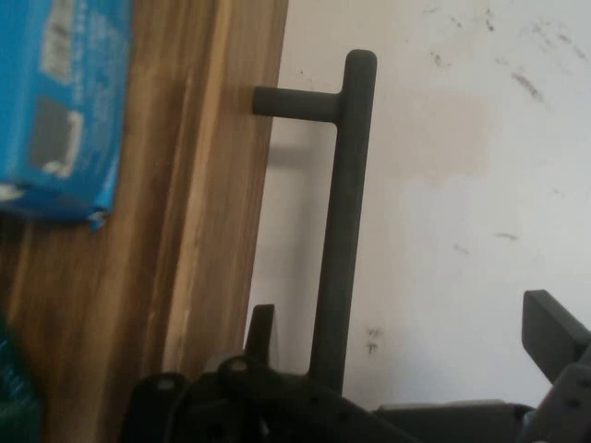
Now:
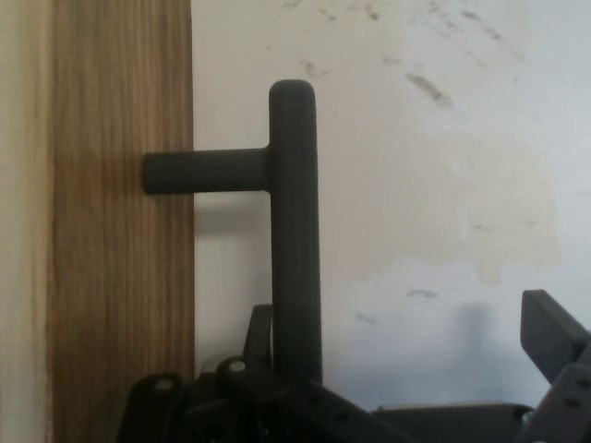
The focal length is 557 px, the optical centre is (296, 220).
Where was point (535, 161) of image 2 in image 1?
out of view
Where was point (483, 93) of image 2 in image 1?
[568, 95]
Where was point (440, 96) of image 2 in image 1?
[535, 93]
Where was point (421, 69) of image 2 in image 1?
[523, 71]
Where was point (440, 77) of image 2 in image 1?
[537, 79]
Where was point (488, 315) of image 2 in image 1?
[553, 257]
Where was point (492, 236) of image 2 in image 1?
[563, 200]
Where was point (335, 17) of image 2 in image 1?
[462, 25]
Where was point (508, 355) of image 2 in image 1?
[564, 288]
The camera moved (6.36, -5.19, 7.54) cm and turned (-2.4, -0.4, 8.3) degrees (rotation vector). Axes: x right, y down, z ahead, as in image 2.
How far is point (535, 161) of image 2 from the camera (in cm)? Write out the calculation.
In image 1: out of view, so can't triangulate
Depth by eye ≈ 23.1 cm
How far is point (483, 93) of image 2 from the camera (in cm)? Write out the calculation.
In image 1: (568, 95)
Lens distortion: small
Without the rotation = (568, 95) rotated by (2.4, 0.4, -8.3) degrees = (553, 31)
Disparity in x = 553 - 483 = 70 px
Pixels from centre = 553 - 296 = 257 px
Depth = (focal length · move right - pixels from centre · move ahead) / disparity = (557 · 6.36 - 257 · 7.54) / 70 = (3542.52 - 1937.78) / 70 = 1604.74 / 70 = 22.9 cm
